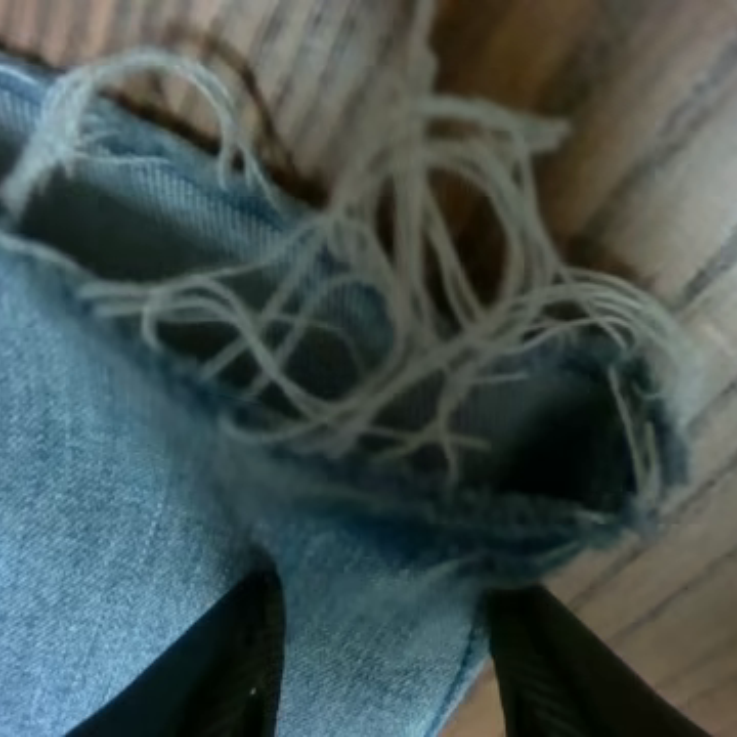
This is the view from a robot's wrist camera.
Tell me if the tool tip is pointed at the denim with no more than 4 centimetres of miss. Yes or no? No
